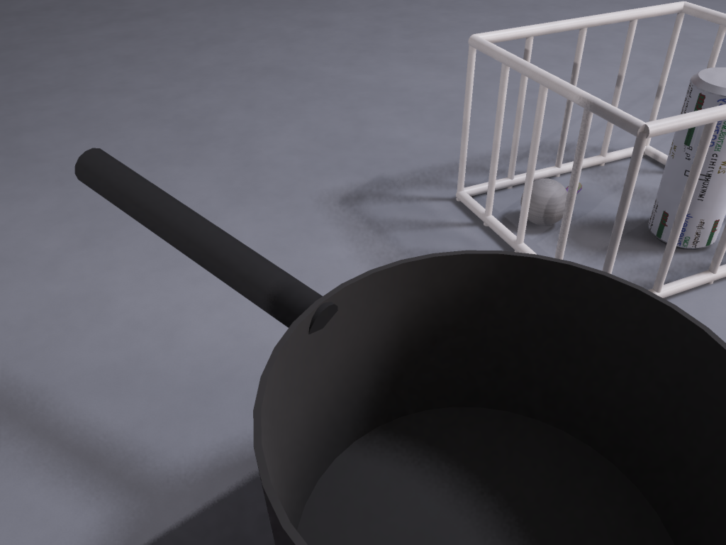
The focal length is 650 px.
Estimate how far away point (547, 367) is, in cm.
36.1
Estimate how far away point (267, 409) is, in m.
0.26
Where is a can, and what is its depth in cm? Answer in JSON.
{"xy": [679, 166], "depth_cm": 49.7}
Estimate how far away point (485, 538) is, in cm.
32.5
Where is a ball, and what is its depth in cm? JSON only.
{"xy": [546, 202], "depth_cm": 53.5}
